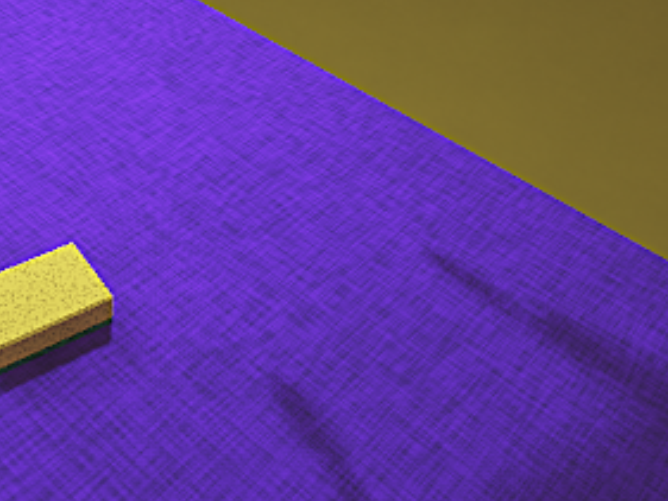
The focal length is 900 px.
The actual distance between the sponge located at (32, 309) and the spot at pixel (602, 328) is close to 0.42 m.
Between the sponge located at (32, 309) and the spot at pixel (626, 274), the nearer to the camera turns out to be the sponge located at (32, 309).
Out of the spot at pixel (248, 476) and the spot at pixel (640, 36), closest to the camera is the spot at pixel (248, 476).
From the viewpoint of this photo, the spot at pixel (322, 397) is 0.63 m away.
